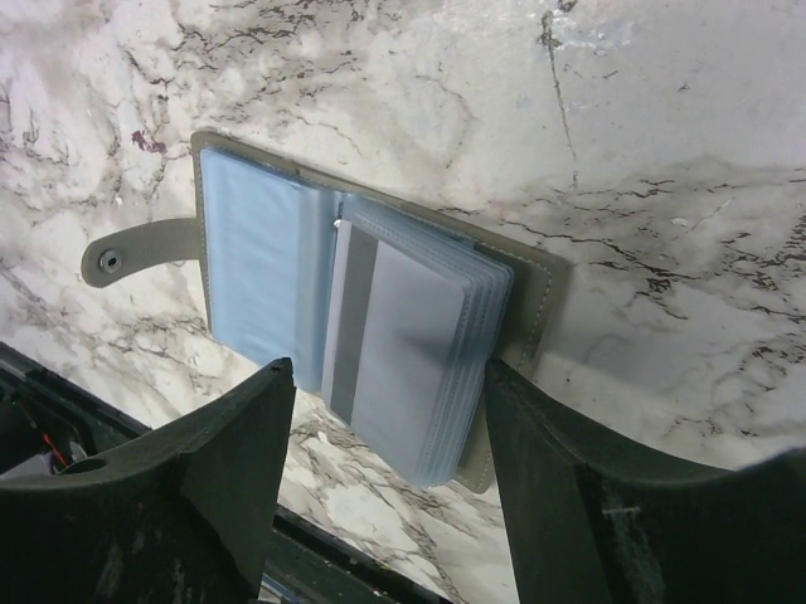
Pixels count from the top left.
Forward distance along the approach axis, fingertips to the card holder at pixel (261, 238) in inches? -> 2.5 inches
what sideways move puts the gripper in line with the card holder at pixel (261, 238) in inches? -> Left: 2.0 inches
